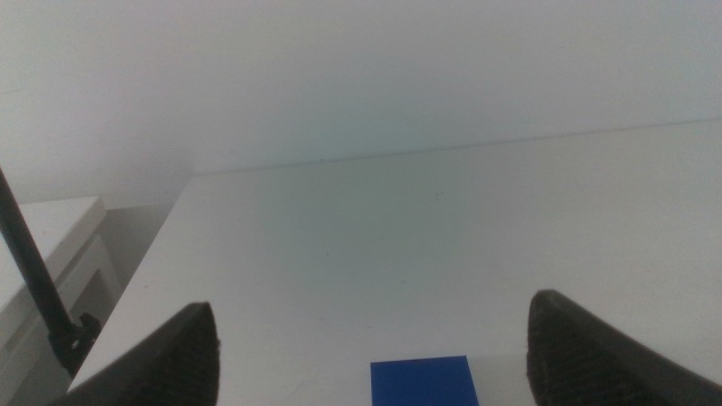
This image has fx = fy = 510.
* **the blue cube L-R distance from jaws:** right: 1in
* **the blue cube height off gripper centerline, wrist view:** down: 4in
* **forward gap from the fingertips along the approach axis to the blue cube:** 4in
